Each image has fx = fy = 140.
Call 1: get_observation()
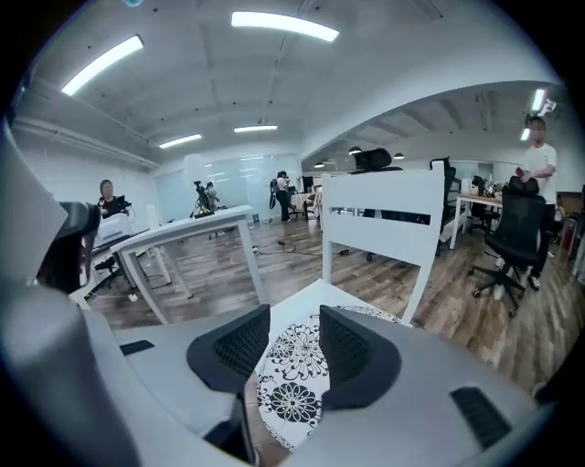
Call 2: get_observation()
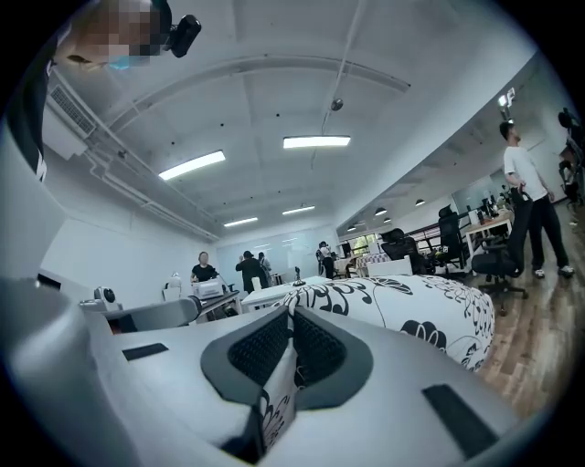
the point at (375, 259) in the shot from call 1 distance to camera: 140 centimeters
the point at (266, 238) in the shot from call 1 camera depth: 271 centimeters
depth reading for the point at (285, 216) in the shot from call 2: 598 centimeters
